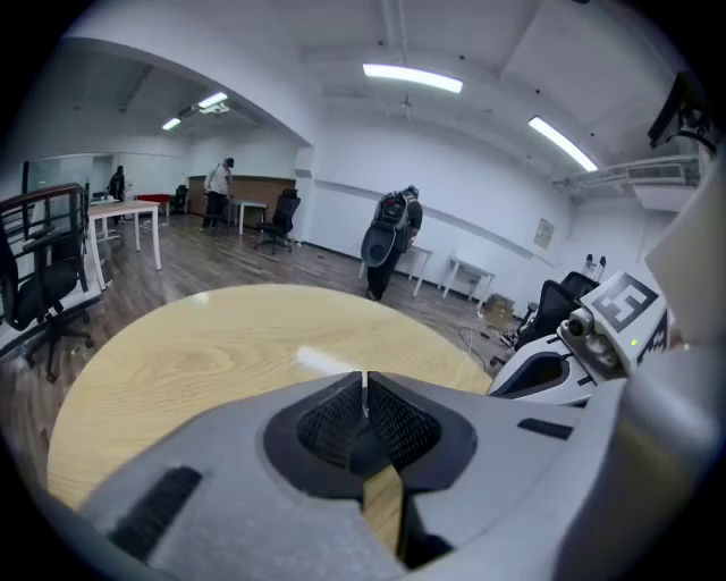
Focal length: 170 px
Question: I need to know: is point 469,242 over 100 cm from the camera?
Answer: yes

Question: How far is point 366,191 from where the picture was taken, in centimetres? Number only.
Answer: 320.9

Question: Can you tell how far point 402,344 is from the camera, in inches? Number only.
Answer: 11.7

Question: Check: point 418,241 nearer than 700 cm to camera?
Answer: yes

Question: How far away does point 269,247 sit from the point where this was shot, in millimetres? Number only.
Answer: 3037

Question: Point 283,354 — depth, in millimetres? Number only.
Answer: 203

